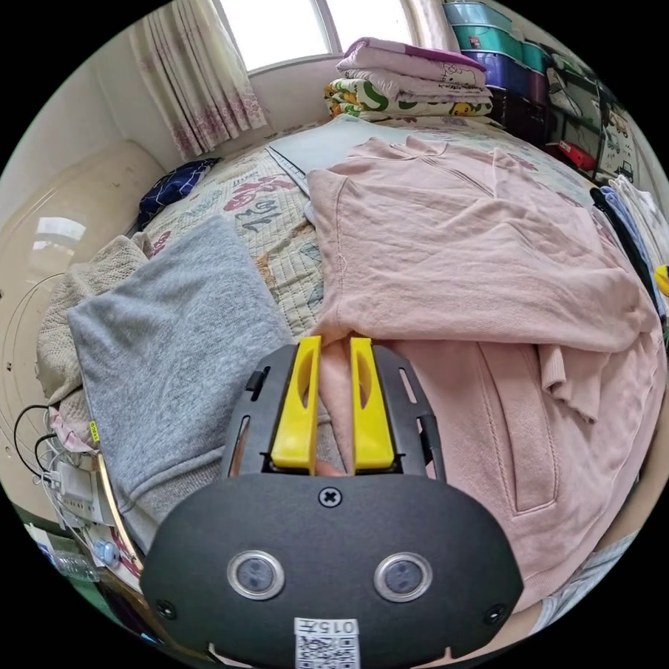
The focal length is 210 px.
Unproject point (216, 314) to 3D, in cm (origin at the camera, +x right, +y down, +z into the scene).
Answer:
(-13.9, -2.4, 22.3)

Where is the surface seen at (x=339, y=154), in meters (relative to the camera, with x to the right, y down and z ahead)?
(0.019, -0.688, 0.619)

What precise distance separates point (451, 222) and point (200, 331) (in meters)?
0.426

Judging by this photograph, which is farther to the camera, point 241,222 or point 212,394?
point 241,222

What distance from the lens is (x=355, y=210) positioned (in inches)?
13.85

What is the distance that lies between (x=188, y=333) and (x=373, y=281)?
0.245 metres

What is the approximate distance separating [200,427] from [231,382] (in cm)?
4.9

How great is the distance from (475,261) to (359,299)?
19.2cm

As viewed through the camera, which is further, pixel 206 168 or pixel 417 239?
pixel 206 168

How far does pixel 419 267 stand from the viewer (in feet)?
0.885

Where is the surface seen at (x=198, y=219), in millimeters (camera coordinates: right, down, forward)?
(-531, -447, 639)

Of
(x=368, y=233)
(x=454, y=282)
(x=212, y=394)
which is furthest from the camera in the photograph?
(x=368, y=233)

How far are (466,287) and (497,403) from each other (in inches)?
5.92

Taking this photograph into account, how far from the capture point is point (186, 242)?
0.337 meters

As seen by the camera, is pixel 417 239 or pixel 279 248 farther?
pixel 279 248

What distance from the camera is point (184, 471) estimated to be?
0.118 m

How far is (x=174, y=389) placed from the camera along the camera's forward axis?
173 mm

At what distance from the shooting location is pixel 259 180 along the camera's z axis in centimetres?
68.4

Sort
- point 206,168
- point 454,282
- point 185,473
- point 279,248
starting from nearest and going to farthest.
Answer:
point 185,473, point 454,282, point 279,248, point 206,168

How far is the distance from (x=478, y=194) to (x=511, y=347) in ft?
1.237

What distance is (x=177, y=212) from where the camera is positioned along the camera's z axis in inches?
30.83

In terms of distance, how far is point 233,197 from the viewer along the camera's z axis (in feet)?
2.151

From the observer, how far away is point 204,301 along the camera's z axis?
24.0 cm
